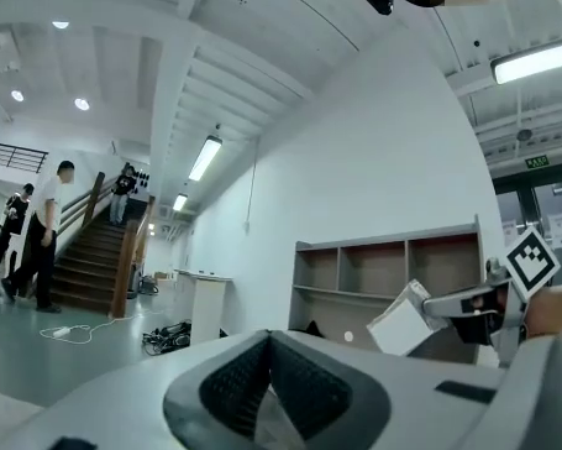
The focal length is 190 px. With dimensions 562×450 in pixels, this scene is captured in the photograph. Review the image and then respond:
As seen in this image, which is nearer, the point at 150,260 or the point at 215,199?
the point at 215,199

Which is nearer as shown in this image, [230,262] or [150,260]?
[230,262]

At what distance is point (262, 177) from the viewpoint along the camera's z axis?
79.38 inches

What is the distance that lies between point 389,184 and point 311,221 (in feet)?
1.813

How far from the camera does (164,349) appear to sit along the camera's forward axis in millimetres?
1318

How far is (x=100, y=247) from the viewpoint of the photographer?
2.651 m

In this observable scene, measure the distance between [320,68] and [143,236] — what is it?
4.575 m

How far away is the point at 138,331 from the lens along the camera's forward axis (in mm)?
1554

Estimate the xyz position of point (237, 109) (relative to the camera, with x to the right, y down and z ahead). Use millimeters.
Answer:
(-487, -1366, 1971)

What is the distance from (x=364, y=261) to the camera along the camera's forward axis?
872 millimetres

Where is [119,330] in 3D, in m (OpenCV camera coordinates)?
(-1.743, 1.134, 1.410)

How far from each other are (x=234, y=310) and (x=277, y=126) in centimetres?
214.0

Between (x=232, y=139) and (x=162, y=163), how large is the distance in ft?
4.744

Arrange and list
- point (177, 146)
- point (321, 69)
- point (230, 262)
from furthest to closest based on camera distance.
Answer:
point (177, 146) → point (230, 262) → point (321, 69)

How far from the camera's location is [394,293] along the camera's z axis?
713 mm

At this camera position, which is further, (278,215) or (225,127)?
(225,127)

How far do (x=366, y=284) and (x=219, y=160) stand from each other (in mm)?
2921

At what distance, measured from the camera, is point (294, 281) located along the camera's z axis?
1060 mm

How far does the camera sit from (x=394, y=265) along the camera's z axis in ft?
2.471

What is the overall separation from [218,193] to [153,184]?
5.153 feet

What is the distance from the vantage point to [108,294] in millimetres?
1928

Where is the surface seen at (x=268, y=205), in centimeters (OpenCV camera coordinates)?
(-11.8, -18.5, 177.9)

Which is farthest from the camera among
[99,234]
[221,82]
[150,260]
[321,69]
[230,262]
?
[150,260]
